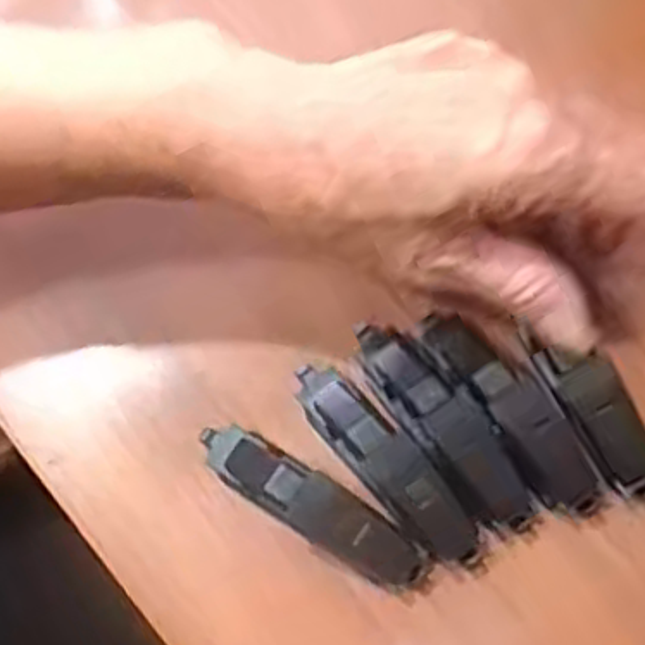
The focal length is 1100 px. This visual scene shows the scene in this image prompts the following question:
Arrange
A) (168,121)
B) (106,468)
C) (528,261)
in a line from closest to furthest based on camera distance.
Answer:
(168,121) → (528,261) → (106,468)

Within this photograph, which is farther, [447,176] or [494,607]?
[494,607]

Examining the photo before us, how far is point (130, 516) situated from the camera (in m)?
0.360

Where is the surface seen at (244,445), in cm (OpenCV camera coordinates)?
(-2.5, 4.0, 35.2)

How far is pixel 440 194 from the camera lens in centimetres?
30.4

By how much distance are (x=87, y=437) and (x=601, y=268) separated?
18.2 centimetres

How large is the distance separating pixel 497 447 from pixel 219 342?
101mm

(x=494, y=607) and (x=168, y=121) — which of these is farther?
(x=494, y=607)

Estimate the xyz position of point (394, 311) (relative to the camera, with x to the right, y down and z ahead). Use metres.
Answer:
(0.024, -0.004, 0.369)

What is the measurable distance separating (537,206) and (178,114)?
0.335 feet

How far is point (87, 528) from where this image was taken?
359mm

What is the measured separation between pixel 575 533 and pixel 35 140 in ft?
0.682

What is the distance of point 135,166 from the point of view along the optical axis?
296mm

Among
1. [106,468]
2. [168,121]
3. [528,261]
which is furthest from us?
[106,468]

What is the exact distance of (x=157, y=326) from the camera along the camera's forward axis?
1.239ft

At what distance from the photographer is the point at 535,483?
34.4cm

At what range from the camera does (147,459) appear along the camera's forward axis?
0.367 metres

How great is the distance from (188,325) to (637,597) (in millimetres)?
173

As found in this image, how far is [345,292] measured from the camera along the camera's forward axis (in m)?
0.371

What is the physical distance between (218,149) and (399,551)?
0.136 meters

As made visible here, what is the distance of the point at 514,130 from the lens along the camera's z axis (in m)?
0.304

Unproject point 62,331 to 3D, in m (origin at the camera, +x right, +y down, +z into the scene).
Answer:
(-0.089, 0.003, 0.378)

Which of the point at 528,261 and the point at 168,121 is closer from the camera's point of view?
the point at 168,121
